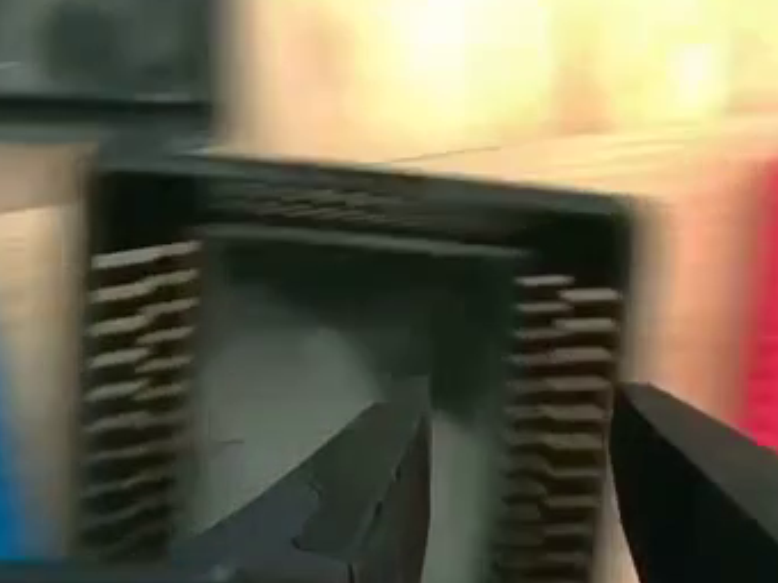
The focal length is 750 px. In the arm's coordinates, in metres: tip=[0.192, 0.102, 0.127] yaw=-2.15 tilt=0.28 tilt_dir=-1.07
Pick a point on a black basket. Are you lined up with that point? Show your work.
Black basket: pixel (351, 318)
Spot straight below the gripper: (454, 310)
Offset right in the picture ≈ -0.027 m
Offset up in the picture ≈ -0.002 m
Picture right, in the arm's axes = (cos(yaw), sin(yaw)) = (cos(-2.15), sin(-2.15)) = (-0.547, -0.837)
Picture up, in the arm's axes = (-sin(yaw), cos(yaw)) = (0.837, -0.547)
Move = offset right · picture right + offset up · picture up = -0.027 · (-0.547, -0.837) + (-0.002) · (0.837, -0.547) = (0.013, 0.024) m
New position = tip + move = (0.192, 0.102) + (0.013, 0.024) = (0.205, 0.126) m
Distance to move = √(0.013² + 0.024²) = 0.027 m
Lined up (within 0.02 m)? 0.027 ≥ 0.02, so no
